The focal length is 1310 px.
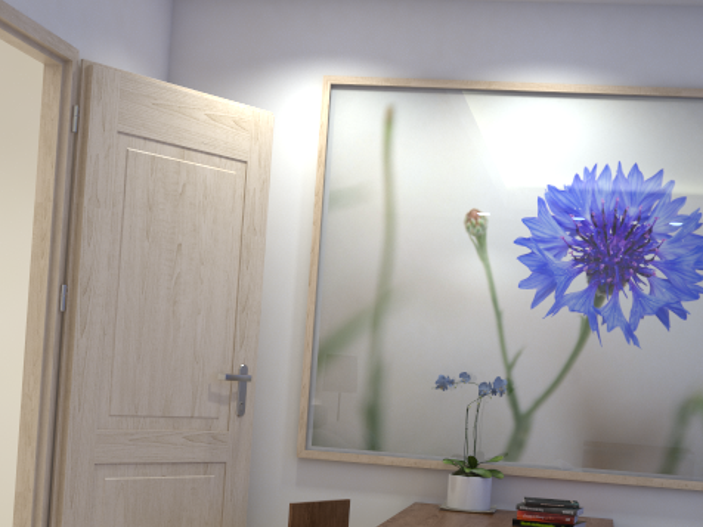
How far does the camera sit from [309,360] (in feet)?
16.3

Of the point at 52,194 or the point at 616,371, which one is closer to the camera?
the point at 52,194

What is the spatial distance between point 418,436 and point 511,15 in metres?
1.62

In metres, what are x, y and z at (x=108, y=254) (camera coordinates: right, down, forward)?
(-0.80, -0.03, 4.38)

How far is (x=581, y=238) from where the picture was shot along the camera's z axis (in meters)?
4.85

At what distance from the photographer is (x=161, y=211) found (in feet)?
14.9

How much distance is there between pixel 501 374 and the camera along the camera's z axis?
4.86 metres

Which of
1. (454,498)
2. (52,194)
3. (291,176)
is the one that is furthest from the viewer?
(291,176)

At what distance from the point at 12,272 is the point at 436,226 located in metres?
1.70

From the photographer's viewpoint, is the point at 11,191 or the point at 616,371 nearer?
the point at 616,371

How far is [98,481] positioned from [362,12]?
205 cm

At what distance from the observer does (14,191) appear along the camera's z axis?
5.29 meters

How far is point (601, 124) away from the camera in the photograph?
4879mm

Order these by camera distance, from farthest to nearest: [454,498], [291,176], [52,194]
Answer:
[291,176] > [454,498] > [52,194]

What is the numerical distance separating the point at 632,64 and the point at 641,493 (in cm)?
159

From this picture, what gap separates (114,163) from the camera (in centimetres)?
440

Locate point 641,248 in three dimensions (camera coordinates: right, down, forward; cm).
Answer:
(107, -5, 481)

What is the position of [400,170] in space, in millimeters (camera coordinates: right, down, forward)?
(189, -349, 5004)

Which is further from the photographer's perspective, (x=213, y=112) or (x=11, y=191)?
(x=11, y=191)

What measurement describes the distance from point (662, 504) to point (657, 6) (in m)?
1.83

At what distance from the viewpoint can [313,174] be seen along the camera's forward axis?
16.7ft

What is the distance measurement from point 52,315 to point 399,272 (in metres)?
1.36

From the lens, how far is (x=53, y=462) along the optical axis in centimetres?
424
